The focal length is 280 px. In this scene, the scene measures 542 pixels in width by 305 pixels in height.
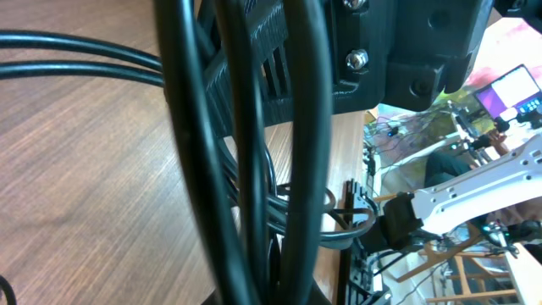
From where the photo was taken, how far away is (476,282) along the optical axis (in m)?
2.31

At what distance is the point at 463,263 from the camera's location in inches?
95.57

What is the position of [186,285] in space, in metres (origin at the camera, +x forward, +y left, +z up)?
(0.321, 0.100, -0.155)

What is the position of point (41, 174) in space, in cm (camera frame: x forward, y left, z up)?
(28.0, 23.7, -2.1)

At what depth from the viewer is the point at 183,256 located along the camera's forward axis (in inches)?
13.14

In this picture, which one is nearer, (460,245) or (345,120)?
(345,120)

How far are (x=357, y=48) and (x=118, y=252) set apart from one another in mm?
310

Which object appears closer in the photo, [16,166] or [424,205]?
[16,166]

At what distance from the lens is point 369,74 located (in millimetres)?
104

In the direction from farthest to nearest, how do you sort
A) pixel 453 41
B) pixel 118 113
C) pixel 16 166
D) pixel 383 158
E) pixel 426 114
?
pixel 383 158
pixel 426 114
pixel 118 113
pixel 16 166
pixel 453 41

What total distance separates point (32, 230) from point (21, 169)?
0.06 m

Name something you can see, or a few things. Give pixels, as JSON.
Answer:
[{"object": "cables", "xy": [253, 169]}]

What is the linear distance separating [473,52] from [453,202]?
35.9cm

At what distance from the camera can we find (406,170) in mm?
2369

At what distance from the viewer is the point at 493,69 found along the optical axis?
1.98 metres

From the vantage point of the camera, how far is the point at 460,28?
0.10 m

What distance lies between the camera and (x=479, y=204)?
1.239 ft

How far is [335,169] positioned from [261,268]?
1.965 feet
